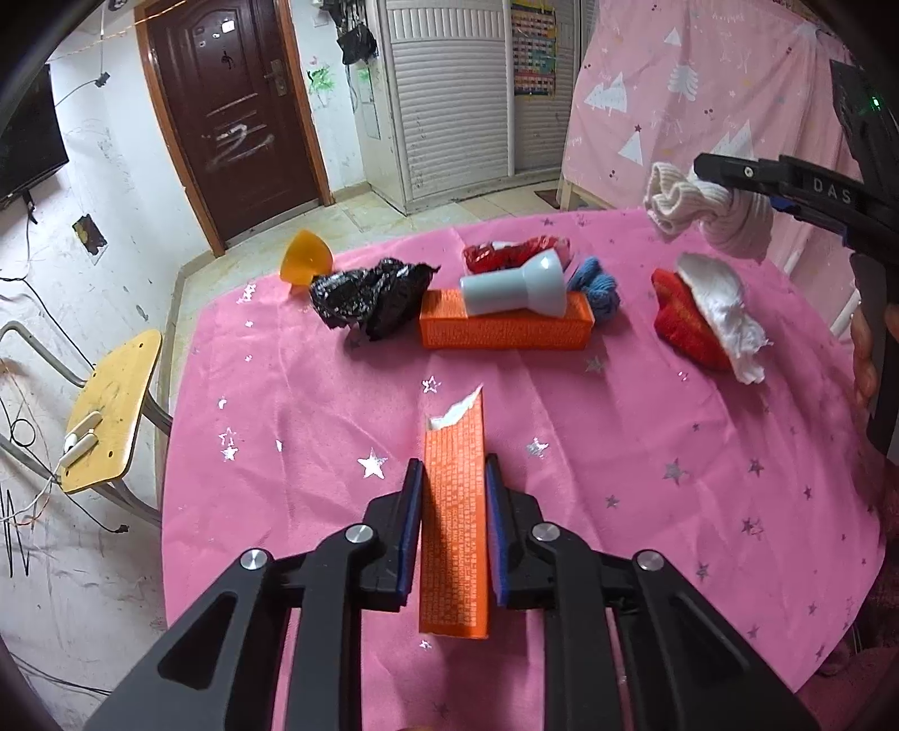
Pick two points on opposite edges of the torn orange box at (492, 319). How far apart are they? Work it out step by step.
Actual size ~ 9.1 cm
Opposite edges: (419, 319), (594, 320)
Size in pixels = sqrt((594 - 419)**2 + (320 - 319)**2) = 175 px
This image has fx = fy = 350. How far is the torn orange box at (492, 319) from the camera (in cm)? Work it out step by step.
Depth = focal length * actual size / size in pixels = 350 * 9.1 / 175 = 18.2 cm
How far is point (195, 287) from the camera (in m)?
1.650
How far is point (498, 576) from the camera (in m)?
0.069
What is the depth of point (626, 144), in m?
1.075
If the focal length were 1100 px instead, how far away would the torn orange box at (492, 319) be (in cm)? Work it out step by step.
Depth = focal length * actual size / size in pixels = 1100 * 9.1 / 175 = 57.2 cm
